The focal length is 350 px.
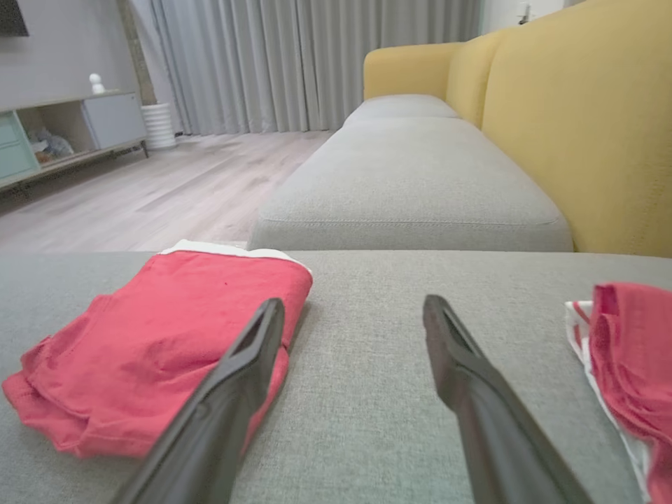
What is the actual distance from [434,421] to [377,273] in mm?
170

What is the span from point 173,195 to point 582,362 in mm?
2045

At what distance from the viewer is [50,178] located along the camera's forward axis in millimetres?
2493

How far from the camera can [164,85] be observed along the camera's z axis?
346.3 cm

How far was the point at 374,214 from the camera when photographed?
57.7 cm

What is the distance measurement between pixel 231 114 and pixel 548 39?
11.178 feet

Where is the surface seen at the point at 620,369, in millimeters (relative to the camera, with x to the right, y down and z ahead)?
(147, 60, 165)

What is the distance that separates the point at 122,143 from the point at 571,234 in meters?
2.899

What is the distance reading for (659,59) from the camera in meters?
0.417

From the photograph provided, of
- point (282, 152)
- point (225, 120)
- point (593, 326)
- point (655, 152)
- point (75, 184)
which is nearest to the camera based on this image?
point (593, 326)

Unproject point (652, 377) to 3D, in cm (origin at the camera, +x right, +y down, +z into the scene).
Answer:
(15.9, 6.2, 15.8)

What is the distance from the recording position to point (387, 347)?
23.1 centimetres

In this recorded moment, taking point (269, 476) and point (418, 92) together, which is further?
point (418, 92)

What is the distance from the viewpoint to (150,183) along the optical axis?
7.130 feet

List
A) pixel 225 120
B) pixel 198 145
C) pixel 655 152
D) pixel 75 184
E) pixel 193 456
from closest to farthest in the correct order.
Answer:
pixel 193 456
pixel 655 152
pixel 75 184
pixel 198 145
pixel 225 120

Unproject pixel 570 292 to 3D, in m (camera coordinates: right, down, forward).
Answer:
(0.202, 0.034, 0.286)

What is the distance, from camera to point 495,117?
1171mm

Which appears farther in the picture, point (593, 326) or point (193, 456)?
point (593, 326)

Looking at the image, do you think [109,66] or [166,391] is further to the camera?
[109,66]

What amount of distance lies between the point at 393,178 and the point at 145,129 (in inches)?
110.50

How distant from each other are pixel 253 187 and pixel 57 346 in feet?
5.889

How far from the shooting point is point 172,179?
7.338 feet

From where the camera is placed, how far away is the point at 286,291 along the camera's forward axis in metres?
0.243
